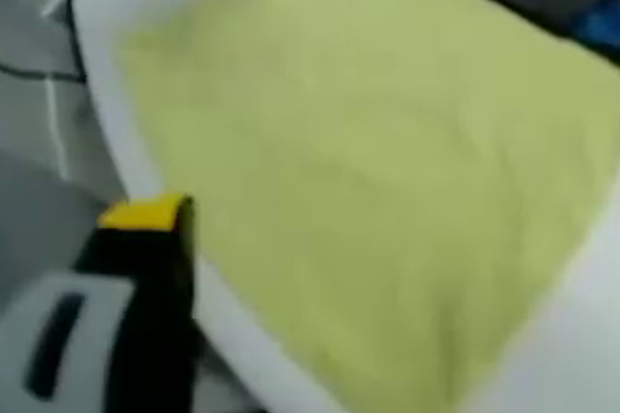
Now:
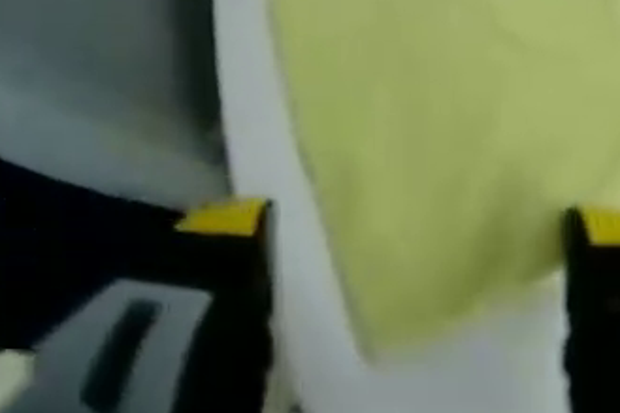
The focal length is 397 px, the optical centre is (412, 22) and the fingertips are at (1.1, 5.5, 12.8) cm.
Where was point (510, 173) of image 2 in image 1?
[436, 287]
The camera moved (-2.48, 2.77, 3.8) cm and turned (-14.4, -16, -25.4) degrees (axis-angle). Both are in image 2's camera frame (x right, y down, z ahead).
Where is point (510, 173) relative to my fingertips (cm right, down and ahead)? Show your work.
Same point in image 1: (436, 287)
Lens distortion: too large to triangulate
Estimated depth ≈ 12.8 cm
Right of the camera ≈ 3.4 cm
Down from the camera ≈ 5.2 cm
From the fingertips = (right, down, depth) − fingertips = (3.4, 5.2, 12.8) − (1.1, 5.5, 12.8) = (2.3, -0.3, 0.0) cm
Between the fingers? maybe
